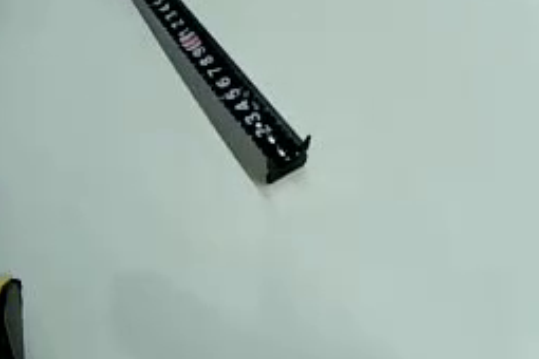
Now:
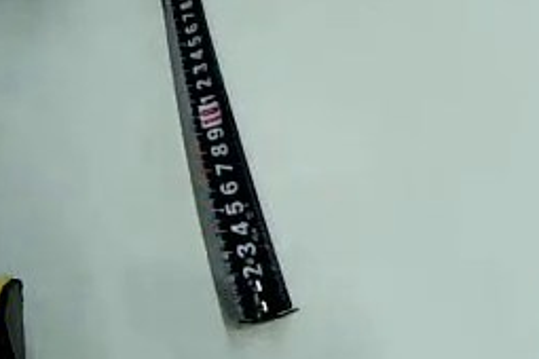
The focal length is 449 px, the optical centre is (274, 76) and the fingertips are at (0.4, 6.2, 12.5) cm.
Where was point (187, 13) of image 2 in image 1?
out of view
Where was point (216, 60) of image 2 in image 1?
[194, 16]
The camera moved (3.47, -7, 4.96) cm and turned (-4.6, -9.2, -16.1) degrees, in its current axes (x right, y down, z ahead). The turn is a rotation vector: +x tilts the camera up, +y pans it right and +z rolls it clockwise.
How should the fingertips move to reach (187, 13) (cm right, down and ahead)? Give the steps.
Same point in image 1: out of view, so can't triangulate
Depth by eye ≈ 26.2 cm
Right of the camera = (x − centre x) × depth / focal length = (187 − 274) × 26.2 / 449 = -5.1 cm
Down from the camera = (y − centre y) × depth / focal length = (13 − 76) × 26.2 / 449 = -3.7 cm
From the fingertips = (right, down, depth) − fingertips = (-5.1, -3.7, 26.2) − (0.4, 6.2, 12.5) = (-5.5, -9.9, 13.7) cm
Between the fingers? no
